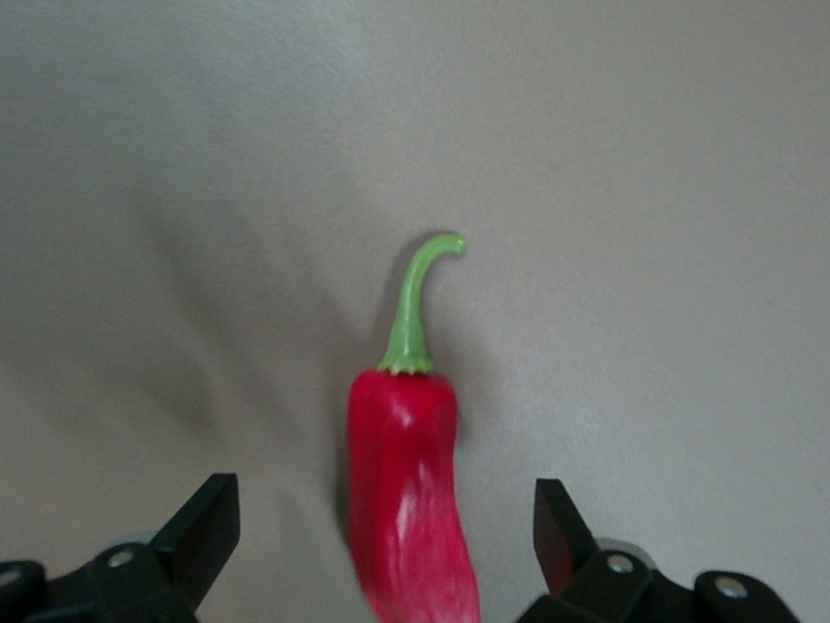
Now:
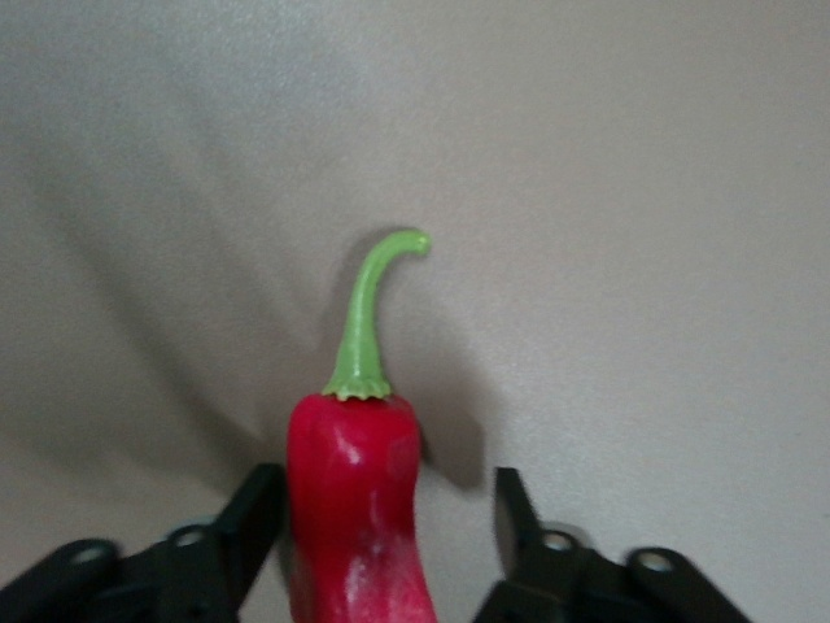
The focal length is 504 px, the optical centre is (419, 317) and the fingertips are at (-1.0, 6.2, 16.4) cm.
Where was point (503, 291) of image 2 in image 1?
[528, 285]
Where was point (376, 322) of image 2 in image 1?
[422, 310]
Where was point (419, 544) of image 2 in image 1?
[456, 491]
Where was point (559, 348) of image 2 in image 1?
[576, 335]
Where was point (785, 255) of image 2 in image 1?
[780, 255]
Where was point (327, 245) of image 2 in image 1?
[380, 246]
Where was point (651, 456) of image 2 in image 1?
[658, 431]
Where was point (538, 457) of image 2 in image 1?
[557, 429]
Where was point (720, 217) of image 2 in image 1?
[721, 221]
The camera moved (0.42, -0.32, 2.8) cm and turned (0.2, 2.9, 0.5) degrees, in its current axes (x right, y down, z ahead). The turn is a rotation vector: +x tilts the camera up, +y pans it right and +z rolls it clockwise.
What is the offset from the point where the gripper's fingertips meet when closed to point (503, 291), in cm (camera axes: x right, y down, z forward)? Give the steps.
Match in image 1: (528, 285)
Lens distortion: small
Corrected for the turn = (528, 285) rotated by (-0.2, -2.9, -0.5) degrees = (501, 286)
Parallax in y = 286 - 291 = -5 px, too small to triangulate
Estimated depth ≈ 15.4 cm
Right of the camera = (x - centre x) · depth / focal length = (503 - 419) · 15.4 / 504 = 2.6 cm
Down from the camera = (y - centre y) · depth / focal length = (291 - 317) · 15.4 / 504 = -0.8 cm
From the fingertips = (right, down, depth) - fingertips = (2.6, -0.8, 15.4) - (-1.0, 6.2, 16.4) = (3.6, -7.0, -1.0) cm
Between the fingers? no
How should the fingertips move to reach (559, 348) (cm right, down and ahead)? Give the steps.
Match in image 1: (576, 335)
Lens distortion: small
Corrected for the turn = (576, 335) rotated by (-0.2, -2.9, -0.5) degrees = (549, 335)
Parallax in y = 335 - 348 = -13 px
Pixels from centre = 335 - 317 = 18 px
Depth = (focal length · move down - pixels from centre · move ahead) / parallax = (504 · (-0.32) - 18 · 2.8) / (-13) = (-161.28 - 50.4) / (-13) = -211.68 / (-13) = 16.3 cm
Right of the camera = (x - centre x) · depth / focal length = (559 - 419) · 16.3 / 504 = 4.5 cm
Down from the camera = (y - centre y) · depth / focal length = (348 - 317) · 16.3 / 504 = 1.0 cm
From the fingertips = (right, down, depth) - fingertips = (4.5, 1.0, 16.3) - (-1.0, 6.2, 16.4) = (5.5, -5.2, -0.1) cm
Between the fingers? no
